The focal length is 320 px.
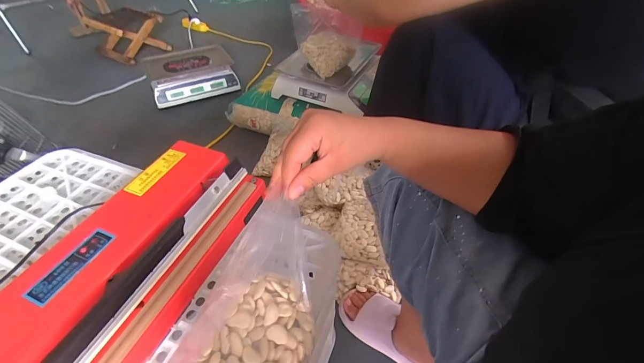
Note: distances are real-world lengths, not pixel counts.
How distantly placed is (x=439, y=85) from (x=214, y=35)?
1.852 metres

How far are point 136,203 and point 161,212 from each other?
3.5cm

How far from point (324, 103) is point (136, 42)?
136.4 centimetres

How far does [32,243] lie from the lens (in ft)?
1.613

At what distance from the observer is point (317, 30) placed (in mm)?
1024

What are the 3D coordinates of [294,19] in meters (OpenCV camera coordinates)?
(-0.086, -0.513, 1.015)

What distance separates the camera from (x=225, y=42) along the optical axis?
1.950 m

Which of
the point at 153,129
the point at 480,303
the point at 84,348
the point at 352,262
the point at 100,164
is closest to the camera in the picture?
the point at 84,348

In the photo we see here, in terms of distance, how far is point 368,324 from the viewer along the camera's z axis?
64.8 centimetres

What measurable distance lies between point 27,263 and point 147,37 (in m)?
1.702

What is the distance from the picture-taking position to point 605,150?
276 mm

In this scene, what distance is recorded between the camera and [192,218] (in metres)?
0.379

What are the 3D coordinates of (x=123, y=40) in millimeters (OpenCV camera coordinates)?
(-1072, -760, 1728)

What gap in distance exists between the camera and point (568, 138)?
297 millimetres

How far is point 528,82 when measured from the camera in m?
0.637

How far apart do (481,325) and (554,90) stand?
51.7 cm

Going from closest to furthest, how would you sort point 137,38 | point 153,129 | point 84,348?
point 84,348 < point 153,129 < point 137,38

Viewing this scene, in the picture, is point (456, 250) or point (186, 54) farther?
point (186, 54)

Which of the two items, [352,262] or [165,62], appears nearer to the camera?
[352,262]

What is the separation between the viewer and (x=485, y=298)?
1.192 feet

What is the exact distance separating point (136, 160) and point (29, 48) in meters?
1.324

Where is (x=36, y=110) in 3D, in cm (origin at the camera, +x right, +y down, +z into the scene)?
(-109.6, -27.2, 122.8)

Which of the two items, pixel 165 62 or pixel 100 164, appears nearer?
pixel 100 164
